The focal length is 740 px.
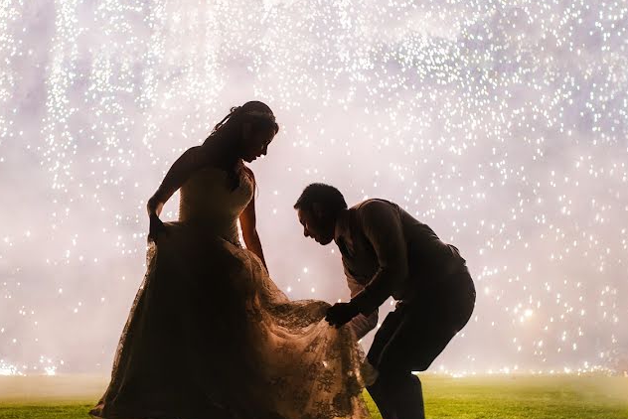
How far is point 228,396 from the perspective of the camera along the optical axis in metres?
4.88

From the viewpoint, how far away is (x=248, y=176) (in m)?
5.50

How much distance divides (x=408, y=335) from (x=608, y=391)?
9431mm

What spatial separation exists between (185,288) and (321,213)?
114 centimetres

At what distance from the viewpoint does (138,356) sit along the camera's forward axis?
4.91 metres

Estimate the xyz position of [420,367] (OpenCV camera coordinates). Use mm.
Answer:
(780, 1161, 5416)

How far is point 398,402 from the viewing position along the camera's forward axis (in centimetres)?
527

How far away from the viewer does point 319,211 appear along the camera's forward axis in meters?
5.44

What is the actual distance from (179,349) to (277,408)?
30.6 inches

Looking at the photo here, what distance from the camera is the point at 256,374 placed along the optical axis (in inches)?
197

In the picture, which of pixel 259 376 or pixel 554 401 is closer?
pixel 259 376

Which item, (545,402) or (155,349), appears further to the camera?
(545,402)

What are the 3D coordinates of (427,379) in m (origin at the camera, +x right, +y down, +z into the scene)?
(2.59, 3.89, 16.86)

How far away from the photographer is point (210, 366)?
4915 mm

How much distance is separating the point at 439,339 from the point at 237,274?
1.55 metres

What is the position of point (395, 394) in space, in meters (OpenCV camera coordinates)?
(0.59, 1.33, 5.30)

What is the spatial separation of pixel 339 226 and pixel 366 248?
0.26m

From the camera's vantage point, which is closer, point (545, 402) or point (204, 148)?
point (204, 148)

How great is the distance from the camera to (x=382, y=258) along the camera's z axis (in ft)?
16.9

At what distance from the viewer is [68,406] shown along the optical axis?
9559mm

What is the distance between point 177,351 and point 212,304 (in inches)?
16.0
